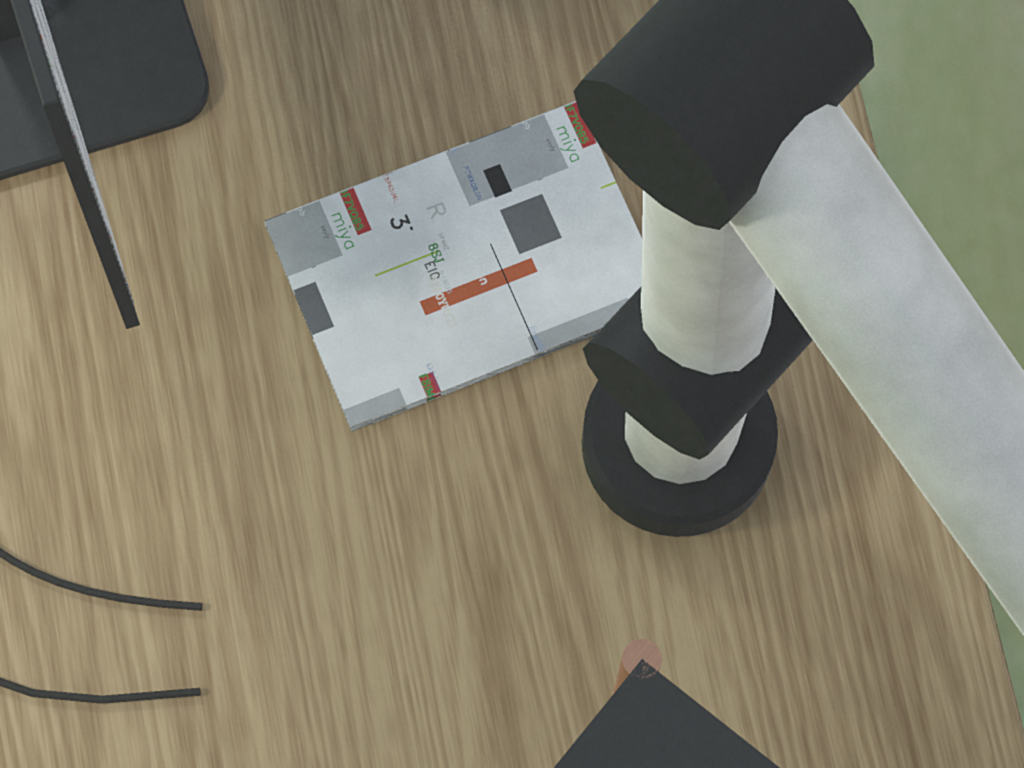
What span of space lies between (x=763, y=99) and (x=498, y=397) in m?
0.542

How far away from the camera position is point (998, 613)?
7.880 ft

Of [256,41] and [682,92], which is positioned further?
[256,41]

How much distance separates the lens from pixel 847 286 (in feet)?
3.755

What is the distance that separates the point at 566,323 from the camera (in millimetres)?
1635

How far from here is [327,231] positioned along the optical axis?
1.650m

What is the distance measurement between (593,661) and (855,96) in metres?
0.382

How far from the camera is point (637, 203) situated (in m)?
1.667

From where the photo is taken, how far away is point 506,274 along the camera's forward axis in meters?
1.643

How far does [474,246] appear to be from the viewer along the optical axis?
5.407 feet

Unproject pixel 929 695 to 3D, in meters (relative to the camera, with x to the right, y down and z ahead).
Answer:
(0.235, 0.175, 1.581)

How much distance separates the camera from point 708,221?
1.152 meters

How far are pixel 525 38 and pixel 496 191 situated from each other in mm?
105

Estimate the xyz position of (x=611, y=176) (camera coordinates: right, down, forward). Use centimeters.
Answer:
(5.9, -12.3, 166.2)

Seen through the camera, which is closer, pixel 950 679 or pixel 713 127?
pixel 713 127

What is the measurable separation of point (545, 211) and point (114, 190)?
256 millimetres

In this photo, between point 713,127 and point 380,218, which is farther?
point 380,218
